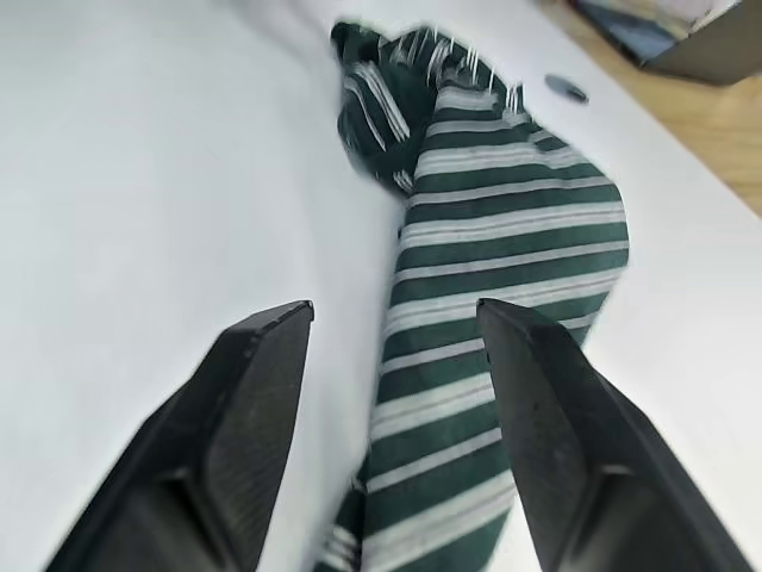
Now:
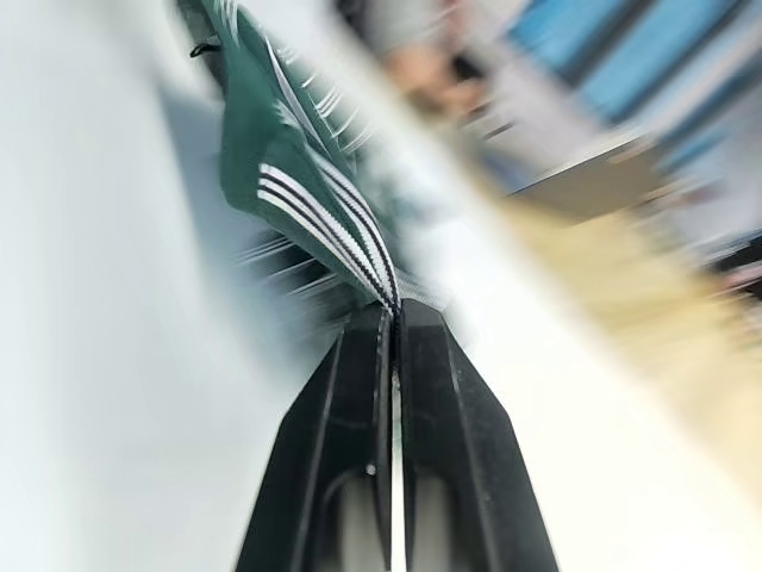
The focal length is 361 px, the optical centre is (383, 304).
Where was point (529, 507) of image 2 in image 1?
on the gripper
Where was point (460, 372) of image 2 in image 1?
on the gripper
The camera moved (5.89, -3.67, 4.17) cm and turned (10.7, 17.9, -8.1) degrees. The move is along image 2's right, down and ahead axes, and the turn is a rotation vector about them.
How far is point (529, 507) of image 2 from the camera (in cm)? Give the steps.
Match in image 1: it moves with the camera, so can't triangulate
Estimated depth ≈ 5.3 cm
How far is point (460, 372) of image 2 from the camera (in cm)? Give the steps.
Match in image 1: it moves with the camera, so can't triangulate
Estimated depth ≈ 6.6 cm
